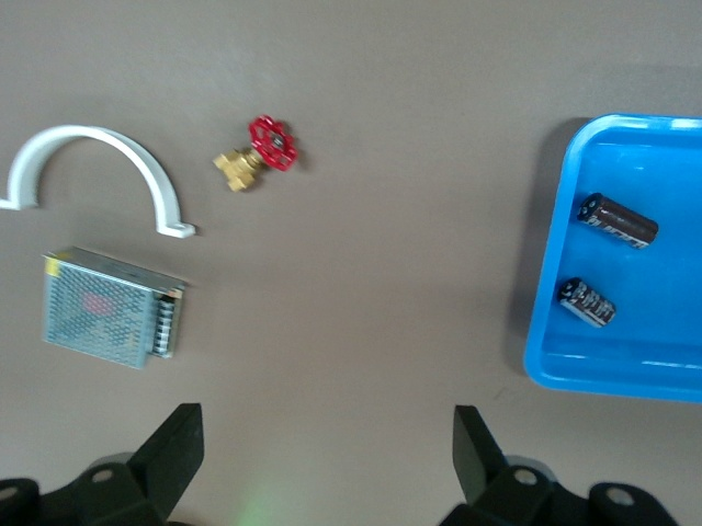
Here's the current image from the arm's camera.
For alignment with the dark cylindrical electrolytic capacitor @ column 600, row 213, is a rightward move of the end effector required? yes
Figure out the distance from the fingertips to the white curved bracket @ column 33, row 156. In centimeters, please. 42.4 cm
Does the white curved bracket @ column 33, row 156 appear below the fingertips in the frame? no
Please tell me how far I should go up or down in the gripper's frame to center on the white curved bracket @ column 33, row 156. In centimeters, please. 14.8 cm up
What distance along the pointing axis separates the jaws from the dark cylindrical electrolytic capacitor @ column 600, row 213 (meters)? 0.218 m
